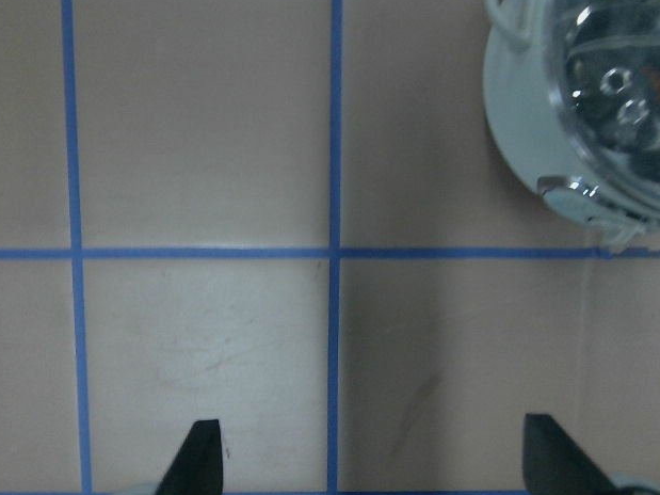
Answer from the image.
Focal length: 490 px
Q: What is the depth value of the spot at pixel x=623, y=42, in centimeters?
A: about 39.0 centimeters
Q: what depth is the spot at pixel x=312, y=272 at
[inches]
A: about 18.2 inches
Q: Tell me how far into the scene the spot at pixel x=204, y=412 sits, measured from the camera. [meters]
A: about 0.475 meters
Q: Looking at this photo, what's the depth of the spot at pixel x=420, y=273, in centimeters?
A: about 46.3 centimeters
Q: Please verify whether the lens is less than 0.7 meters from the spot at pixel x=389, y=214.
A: yep
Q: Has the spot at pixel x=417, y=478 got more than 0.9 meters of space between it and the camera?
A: nope
